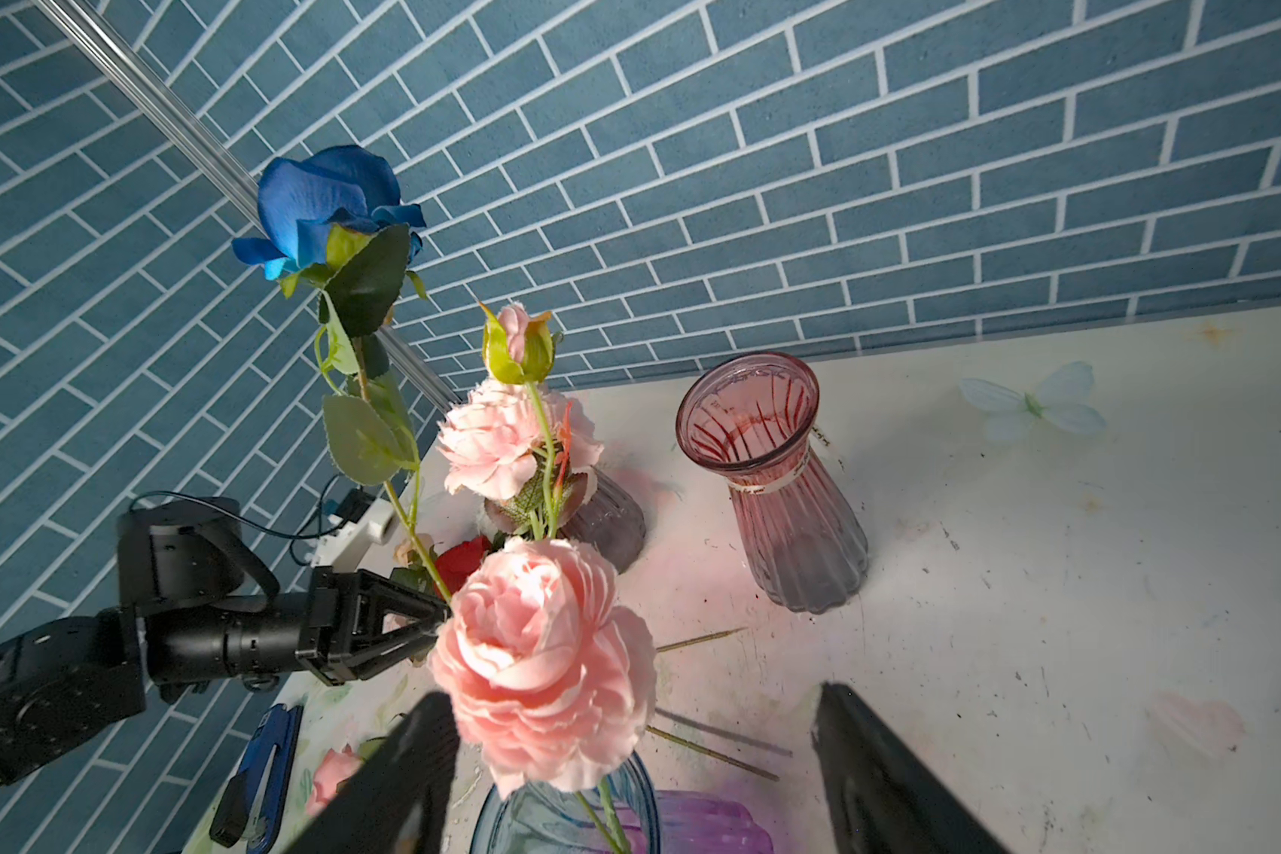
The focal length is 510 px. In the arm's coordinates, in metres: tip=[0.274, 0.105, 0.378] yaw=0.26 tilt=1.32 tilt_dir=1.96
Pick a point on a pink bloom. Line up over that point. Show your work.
Pink bloom: pixel (488, 437)
Spot straight below the gripper: below the picture
Gap right in the picture ≈ -0.073 m
Gap up in the picture ≈ 0.120 m
Picture right, in the arm's axes = (cos(yaw), sin(yaw)) = (cos(0.26), sin(0.26)) = (0.966, 0.257)
Picture up, in the arm's axes = (-sin(yaw), cos(yaw)) = (-0.257, 0.966)
Move = gap right × picture right + gap up × picture up = -0.073 × (0.966, 0.257) + 0.120 × (-0.257, 0.966) = (-0.101, 0.097) m
Target = tip + move = (0.274, 0.105) + (-0.101, 0.097) = (0.173, 0.202) m
Length of the move = √((-0.101)² + 0.097²) = 0.140 m
Already lined up (within 0.02 m)? 0.140 ≥ 0.02, so no
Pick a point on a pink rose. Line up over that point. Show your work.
Pink rose: pixel (543, 657)
Spot straight below the gripper: below the picture
Gap right in the picture ≈ -0.042 m
Gap up in the picture ≈ 0.031 m
Picture right, in the arm's axes = (cos(yaw), sin(yaw)) = (cos(0.26), sin(0.26)) = (0.966, 0.257)
Picture up, in the arm's axes = (-sin(yaw), cos(yaw)) = (-0.257, 0.966)
Move = gap right × picture right + gap up × picture up = -0.042 × (0.966, 0.257) + 0.031 × (-0.257, 0.966) = (-0.049, 0.019) m
Target = tip + move = (0.274, 0.105) + (-0.049, 0.019) = (0.225, 0.124) m
Length of the move = √((-0.049)² + 0.019²) = 0.053 m
Already lined up (within 0.02 m)? 0.053 ≥ 0.02, so no
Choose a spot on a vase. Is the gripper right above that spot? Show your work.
Vase: pixel (784, 538)
Spot straight below the gripper: below the picture
Gap right in the picture ≈ 0.012 m
Gap up in the picture ≈ 0.197 m
Picture right, in the arm's axes = (cos(yaw), sin(yaw)) = (cos(0.26), sin(0.26)) = (0.966, 0.257)
Picture up, in the arm's axes = (-sin(yaw), cos(yaw)) = (-0.257, 0.966)
Move = gap right × picture right + gap up × picture up = 0.012 × (0.966, 0.257) + 0.197 × (-0.257, 0.966) = (-0.039, 0.193) m
Target = tip + move = (0.274, 0.105) + (-0.039, 0.193) = (0.235, 0.298) m
Length of the move = √((-0.039)² + 0.193²) = 0.197 m
Lined up (within 0.02 m)? 0.197 ≥ 0.02, so no
